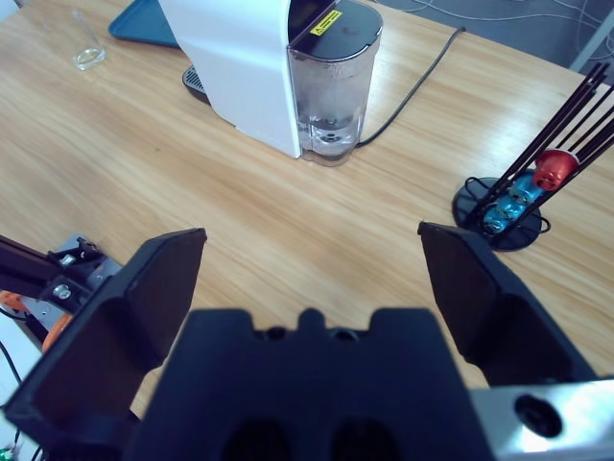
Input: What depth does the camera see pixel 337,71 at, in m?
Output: Approx. 0.287 m
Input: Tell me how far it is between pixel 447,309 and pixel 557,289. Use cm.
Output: Approx. 35.2 cm
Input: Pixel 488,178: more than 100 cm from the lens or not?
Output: No
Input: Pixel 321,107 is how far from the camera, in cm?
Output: Approx. 33.5 cm
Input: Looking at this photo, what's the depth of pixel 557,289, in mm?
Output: Approx. 342 mm
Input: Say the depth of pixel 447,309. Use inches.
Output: Approx. 3.8 in
